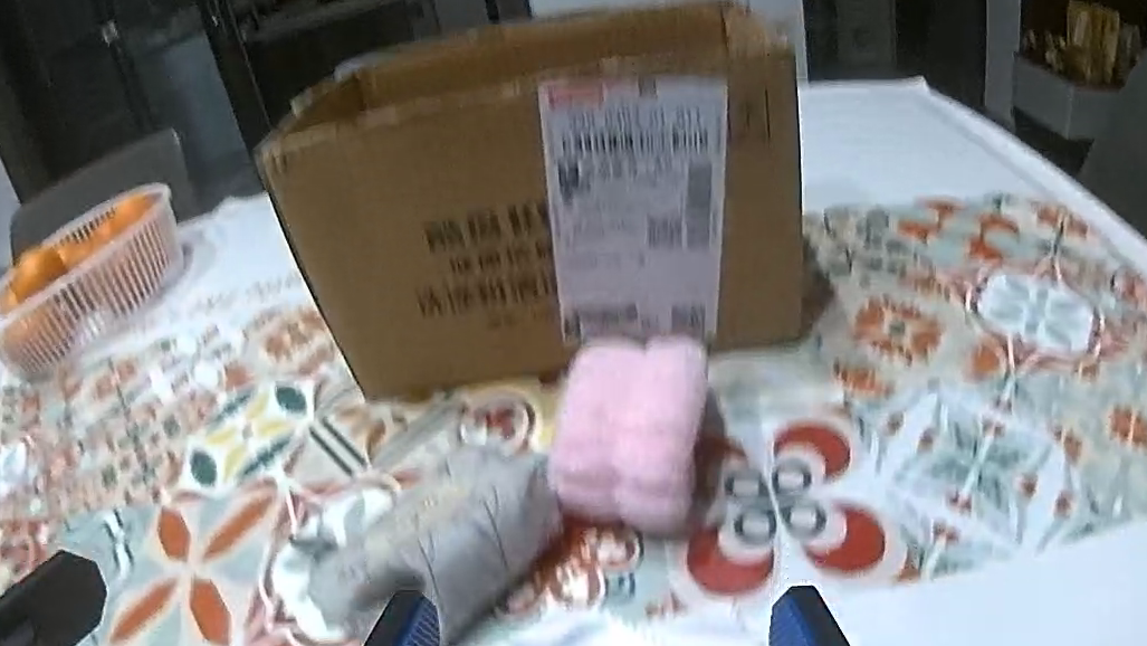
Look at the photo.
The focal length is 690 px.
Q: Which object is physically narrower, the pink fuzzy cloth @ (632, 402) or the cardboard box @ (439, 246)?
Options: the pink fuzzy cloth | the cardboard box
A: the pink fuzzy cloth
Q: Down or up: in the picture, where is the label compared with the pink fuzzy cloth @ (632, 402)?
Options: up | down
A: up
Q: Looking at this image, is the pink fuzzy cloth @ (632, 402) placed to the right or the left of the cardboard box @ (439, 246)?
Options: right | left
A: right
